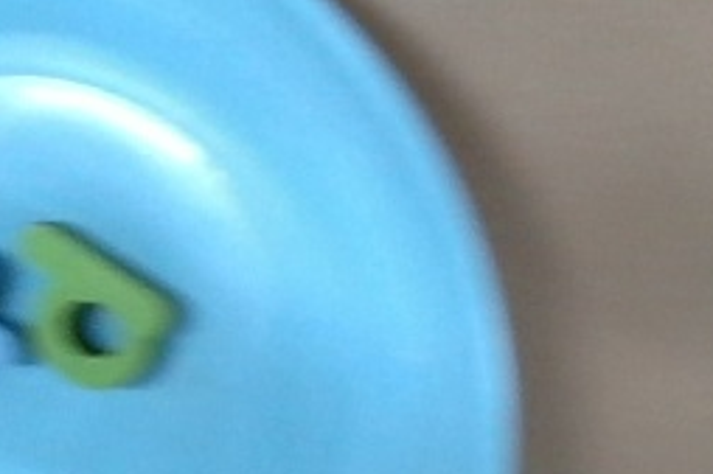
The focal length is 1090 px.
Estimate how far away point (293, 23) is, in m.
0.178
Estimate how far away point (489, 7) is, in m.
0.194
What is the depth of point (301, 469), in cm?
20.9
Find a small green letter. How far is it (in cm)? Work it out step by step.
Location: (99, 329)
Edge pixels: (45, 362), (115, 261)
Apparent size = sqrt((115 - 45)^2 + (362 - 261)^2) = 123 px
Physical size: about 2.4 cm
Distance = focal length * physical size / apparent size = 1090 * 2.4 / 123 = 21.3 cm
